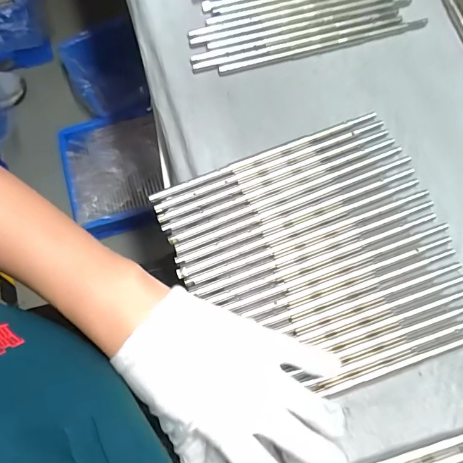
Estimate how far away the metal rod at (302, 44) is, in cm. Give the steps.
Opposite edges: (209, 67), (426, 19)
Actual size ≈ 21.8 cm
Size in pixels = √((426 − 209)² + (67 − 19)²) = 222 px
Focal length ≈ 410 px
Distance from the camera = focal length × actual size ÷ size in pixels = 410 × 21.8 ÷ 222 = 40.3 cm
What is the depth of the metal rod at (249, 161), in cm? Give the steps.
Opposite edges: (152, 203), (372, 123)
Actual size ≈ 20.2 cm
Size in pixels = √((372 − 152)² + (203 − 123)²) = 234 px
Distance from the camera = focal length × actual size ÷ size in pixels = 410 × 20.2 ÷ 234 = 35.4 cm
